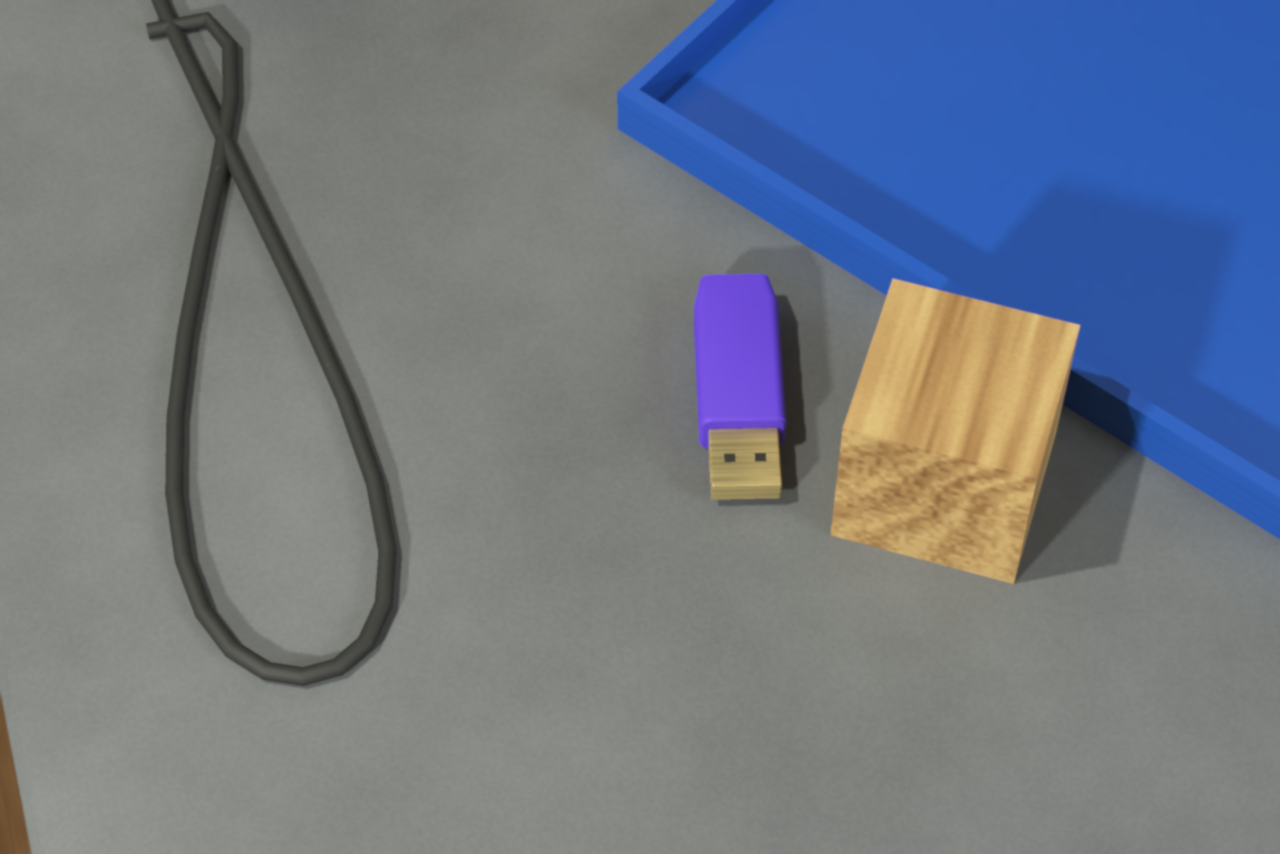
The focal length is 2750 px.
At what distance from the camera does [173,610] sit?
46.2cm

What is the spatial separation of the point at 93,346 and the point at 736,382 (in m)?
0.116

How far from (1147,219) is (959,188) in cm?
3.5

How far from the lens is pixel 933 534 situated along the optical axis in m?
0.461

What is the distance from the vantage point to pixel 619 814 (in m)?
0.441

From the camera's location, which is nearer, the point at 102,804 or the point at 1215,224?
the point at 102,804

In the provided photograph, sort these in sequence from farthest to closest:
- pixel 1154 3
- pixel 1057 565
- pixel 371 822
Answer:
pixel 1154 3
pixel 1057 565
pixel 371 822

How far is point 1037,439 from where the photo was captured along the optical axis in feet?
1.456

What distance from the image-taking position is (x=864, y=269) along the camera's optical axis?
0.500 metres

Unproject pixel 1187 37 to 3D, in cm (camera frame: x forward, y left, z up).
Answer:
(53.4, -10.6, 7.6)

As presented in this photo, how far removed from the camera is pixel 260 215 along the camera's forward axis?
0.507m

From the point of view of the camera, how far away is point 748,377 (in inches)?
18.86

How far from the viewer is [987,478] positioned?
0.444 m

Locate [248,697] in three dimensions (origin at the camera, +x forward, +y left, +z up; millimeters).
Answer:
(453, 65, -45)

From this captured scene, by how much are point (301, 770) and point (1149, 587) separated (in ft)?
0.477

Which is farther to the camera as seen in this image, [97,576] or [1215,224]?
[1215,224]
